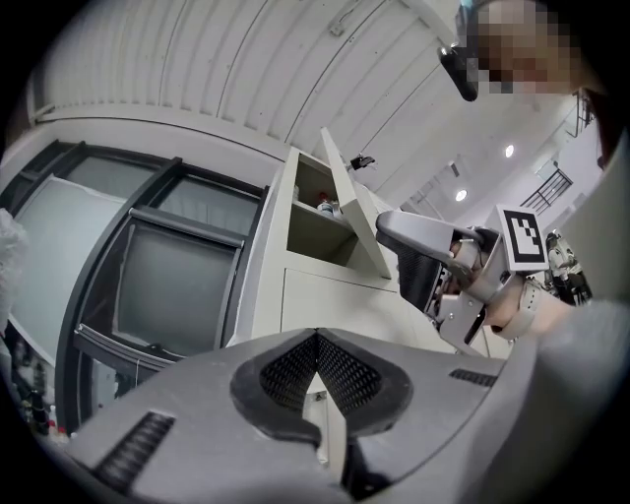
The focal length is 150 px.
Judging by eye, point 212,311 is 72.5 centimetres from the camera.
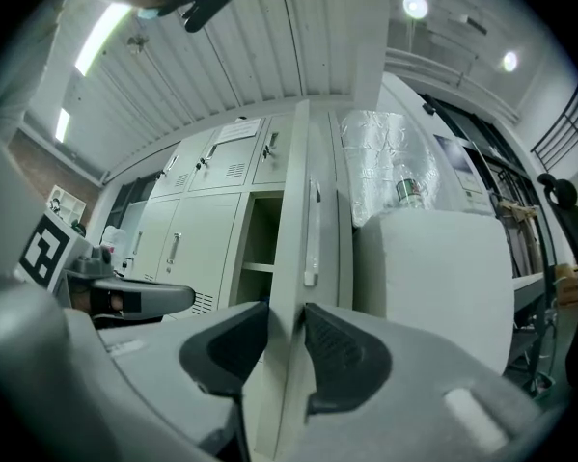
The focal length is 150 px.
Judging by eye, the door at 295,223 is 12.2 centimetres from the camera.
